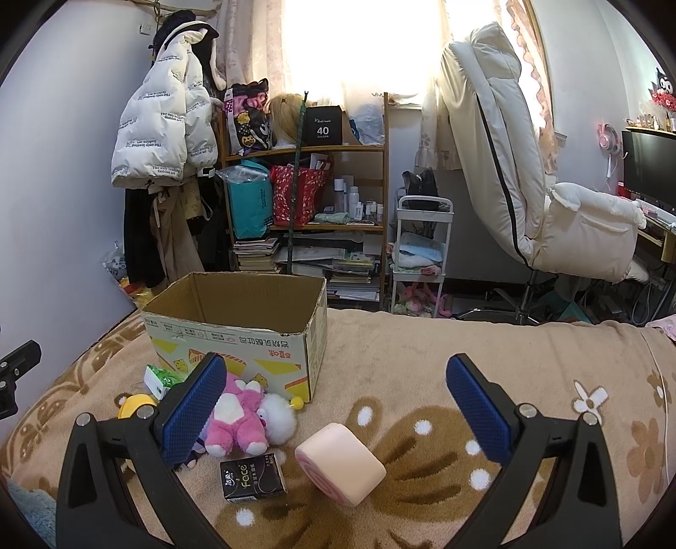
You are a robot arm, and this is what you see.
the white trolley at pixel 423,254 camera depth: 0.927 m
the black tissue pack at pixel 252,477 camera depth: 0.195 m
the spot at pixel 309,449 camera depth: 0.194 m
the white reclining chair at pixel 528,169 camera depth: 0.492 m
the pink roll-cake squishy at pixel 342,465 camera depth: 0.188 m
the tan flower-patterned blanket at pixel 507,380 camera depth: 0.314 m
camera depth of the green tissue pack at pixel 163,380: 0.240 m
estimated depth of the spot at pixel 422,295: 1.174 m
